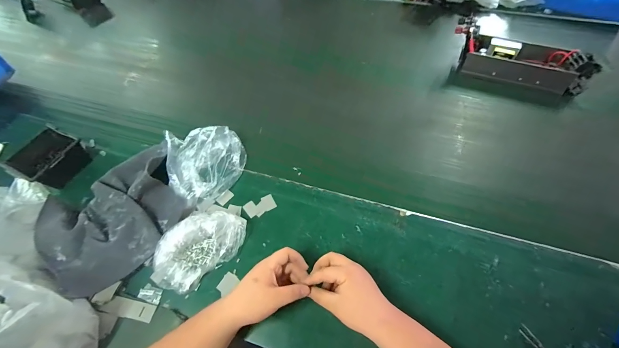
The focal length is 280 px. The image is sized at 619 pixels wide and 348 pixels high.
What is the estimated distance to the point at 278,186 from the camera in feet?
1.883

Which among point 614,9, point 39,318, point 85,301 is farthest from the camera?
point 614,9

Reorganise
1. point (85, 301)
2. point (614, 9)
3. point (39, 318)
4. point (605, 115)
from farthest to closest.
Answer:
point (605, 115) > point (614, 9) > point (85, 301) > point (39, 318)

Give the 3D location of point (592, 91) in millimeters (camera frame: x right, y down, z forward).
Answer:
(1139, -333, 1121)

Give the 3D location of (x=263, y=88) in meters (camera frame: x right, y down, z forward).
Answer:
(-0.212, -0.399, 1.298)

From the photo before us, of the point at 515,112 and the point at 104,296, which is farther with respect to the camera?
the point at 515,112

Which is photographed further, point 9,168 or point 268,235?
point 9,168

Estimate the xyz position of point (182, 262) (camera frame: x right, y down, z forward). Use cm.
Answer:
(-21.9, 15.3, 48.2)

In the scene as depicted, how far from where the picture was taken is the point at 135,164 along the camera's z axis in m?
0.608

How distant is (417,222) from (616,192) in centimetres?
166.8

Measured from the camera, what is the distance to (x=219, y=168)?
0.552 meters

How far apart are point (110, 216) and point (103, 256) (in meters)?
0.079

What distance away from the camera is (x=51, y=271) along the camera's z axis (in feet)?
1.475

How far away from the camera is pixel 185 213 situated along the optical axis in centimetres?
54.0

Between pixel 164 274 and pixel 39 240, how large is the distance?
207 millimetres

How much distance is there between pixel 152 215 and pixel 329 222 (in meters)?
0.340

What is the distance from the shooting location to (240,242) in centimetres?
50.2

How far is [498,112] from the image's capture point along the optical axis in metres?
1.178

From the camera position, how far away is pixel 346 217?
529 millimetres

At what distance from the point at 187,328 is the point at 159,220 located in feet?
0.742

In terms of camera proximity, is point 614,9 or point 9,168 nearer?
point 9,168

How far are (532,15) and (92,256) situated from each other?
136.6cm

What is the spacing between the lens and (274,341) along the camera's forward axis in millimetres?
430
